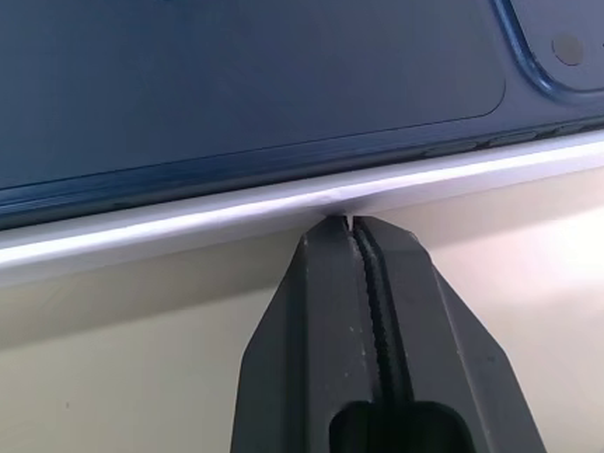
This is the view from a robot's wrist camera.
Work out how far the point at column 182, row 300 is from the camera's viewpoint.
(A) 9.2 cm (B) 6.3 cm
(A)
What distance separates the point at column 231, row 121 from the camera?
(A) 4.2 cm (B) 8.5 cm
(B)
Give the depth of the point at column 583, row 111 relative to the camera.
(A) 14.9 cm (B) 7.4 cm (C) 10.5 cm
(C)
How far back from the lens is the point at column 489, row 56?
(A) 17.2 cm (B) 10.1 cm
(B)
